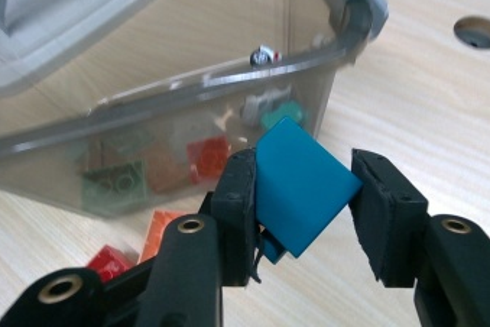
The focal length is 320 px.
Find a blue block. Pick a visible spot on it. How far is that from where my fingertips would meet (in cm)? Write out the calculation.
Where the fingertips would meet: pixel (303, 171), depth: about 11.2 cm
Blue block: pixel (307, 185), depth: about 9.1 cm
Ahead = object depth - fingertip depth = 9.1 - 11.2 = -2.1 cm
Right of the fingertips: about -0.1 cm
Down from the fingertips: about 0.3 cm
Total distance = sqrt(ahead^2 + right^2 + down^2) = sqrt((-2.1)^2 + (-0.1)^2 + 0.3^2) = 2.1 cm
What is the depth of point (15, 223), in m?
0.250
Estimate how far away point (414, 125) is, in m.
0.270
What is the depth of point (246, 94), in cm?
13.7
